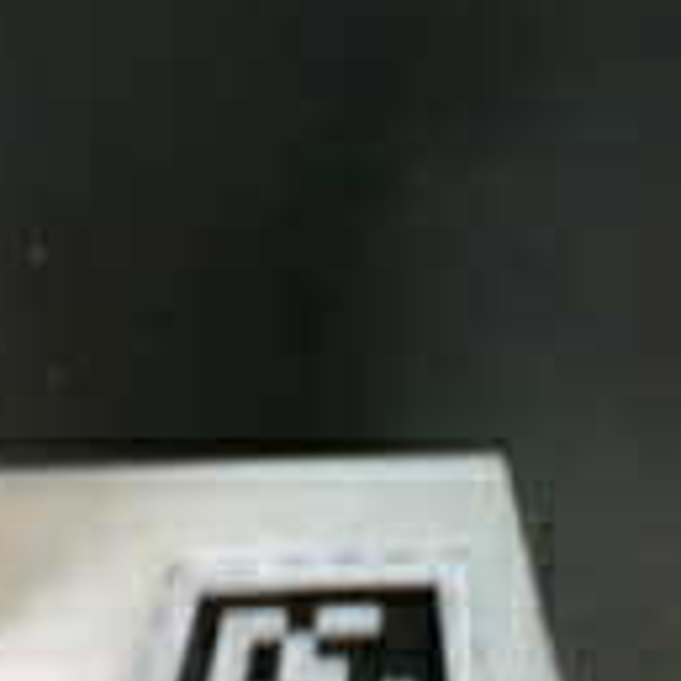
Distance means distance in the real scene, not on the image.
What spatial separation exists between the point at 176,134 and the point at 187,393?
0.073 feet

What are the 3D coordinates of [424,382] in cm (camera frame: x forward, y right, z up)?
(12.6, 1.3, -0.4)

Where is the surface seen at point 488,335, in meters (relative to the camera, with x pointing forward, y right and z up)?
(0.125, 0.022, 0.000)

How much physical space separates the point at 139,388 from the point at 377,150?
4.2 centimetres

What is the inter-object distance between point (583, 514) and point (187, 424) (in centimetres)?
6.2

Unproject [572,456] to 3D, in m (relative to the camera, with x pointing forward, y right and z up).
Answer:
(0.127, 0.036, -0.010)

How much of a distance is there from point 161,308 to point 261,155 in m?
0.020

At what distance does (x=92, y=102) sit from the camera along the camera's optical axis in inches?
4.78

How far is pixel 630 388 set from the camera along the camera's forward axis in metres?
0.125

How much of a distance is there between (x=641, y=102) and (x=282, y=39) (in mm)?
51

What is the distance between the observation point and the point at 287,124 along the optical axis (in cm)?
12.0

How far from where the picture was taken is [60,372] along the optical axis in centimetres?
12.9

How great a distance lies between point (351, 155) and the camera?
0.121 m

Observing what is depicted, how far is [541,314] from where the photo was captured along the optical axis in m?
0.123

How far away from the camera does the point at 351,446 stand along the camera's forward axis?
0.424ft

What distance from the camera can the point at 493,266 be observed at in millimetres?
123

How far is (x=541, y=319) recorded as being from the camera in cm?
12.4
